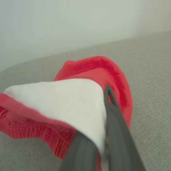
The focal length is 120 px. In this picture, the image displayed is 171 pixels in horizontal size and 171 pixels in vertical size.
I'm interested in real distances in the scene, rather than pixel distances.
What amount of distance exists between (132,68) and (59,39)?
1.364 feet

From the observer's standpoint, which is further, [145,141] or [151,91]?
[151,91]

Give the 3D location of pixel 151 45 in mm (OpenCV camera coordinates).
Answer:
(221, -133, 384)

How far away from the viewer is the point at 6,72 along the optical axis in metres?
0.327

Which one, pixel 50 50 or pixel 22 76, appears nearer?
pixel 22 76

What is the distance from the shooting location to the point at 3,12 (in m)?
0.446

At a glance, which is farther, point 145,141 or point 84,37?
point 84,37

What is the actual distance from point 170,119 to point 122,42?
0.319m

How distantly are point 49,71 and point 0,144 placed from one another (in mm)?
187

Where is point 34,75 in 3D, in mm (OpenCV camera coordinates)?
(-125, -24, 306)

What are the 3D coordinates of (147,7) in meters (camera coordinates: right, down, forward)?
(0.342, -0.429, 0.637)

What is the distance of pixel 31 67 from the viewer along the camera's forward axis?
0.335m

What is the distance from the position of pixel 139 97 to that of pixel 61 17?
0.484m

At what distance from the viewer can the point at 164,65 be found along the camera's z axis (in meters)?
0.295

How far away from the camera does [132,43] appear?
0.406 metres

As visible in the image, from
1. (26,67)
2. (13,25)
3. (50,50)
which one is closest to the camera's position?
(26,67)

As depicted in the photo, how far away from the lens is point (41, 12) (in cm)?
49.2

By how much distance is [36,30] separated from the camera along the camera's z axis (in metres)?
0.523

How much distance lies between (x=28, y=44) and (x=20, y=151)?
0.479 m

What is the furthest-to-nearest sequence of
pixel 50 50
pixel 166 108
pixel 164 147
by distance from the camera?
pixel 50 50
pixel 166 108
pixel 164 147

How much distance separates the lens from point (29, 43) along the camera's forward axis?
0.541 m

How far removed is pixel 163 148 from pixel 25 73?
33.4cm

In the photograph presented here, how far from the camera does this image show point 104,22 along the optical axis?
2.017 ft
